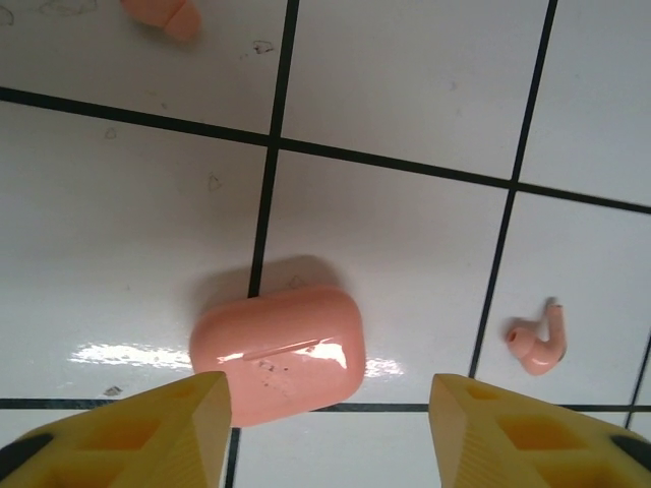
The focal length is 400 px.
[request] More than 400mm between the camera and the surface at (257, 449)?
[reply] No.
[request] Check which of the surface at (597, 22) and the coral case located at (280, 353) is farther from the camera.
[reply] The surface at (597, 22).
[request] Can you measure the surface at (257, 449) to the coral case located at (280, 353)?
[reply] 55mm.
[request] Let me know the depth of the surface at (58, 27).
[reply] 119mm.
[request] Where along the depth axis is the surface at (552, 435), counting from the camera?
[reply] 69mm.
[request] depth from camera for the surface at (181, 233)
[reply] 138mm.
